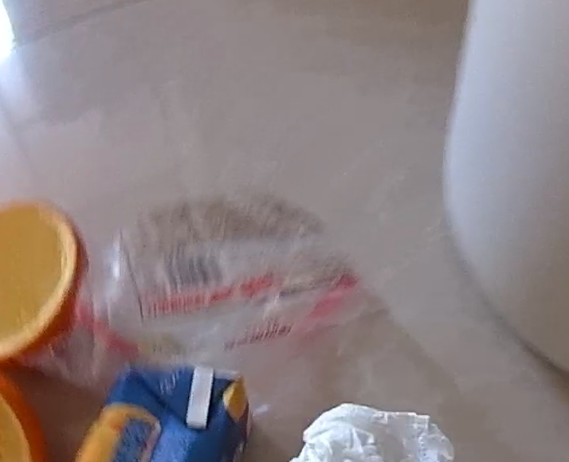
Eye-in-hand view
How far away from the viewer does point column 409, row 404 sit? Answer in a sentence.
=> I'd say 24.4 centimeters.
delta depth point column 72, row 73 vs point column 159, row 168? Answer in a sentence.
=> Depth difference is 5.4 centimeters.
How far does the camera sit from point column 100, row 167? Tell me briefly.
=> 30.5 centimeters, roughly.
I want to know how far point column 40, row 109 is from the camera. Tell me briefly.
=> 33.9 centimeters from the camera.
